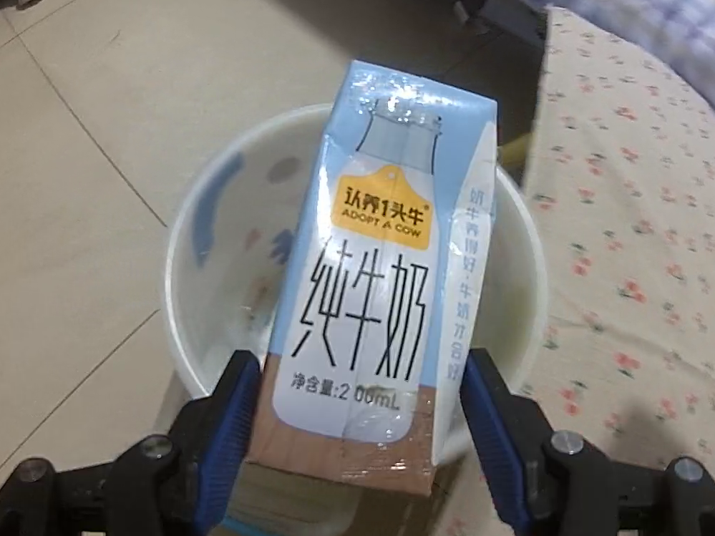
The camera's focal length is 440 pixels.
Find the true width of the milk carton. approx. 50mm
distance camera the milk carton approx. 110mm
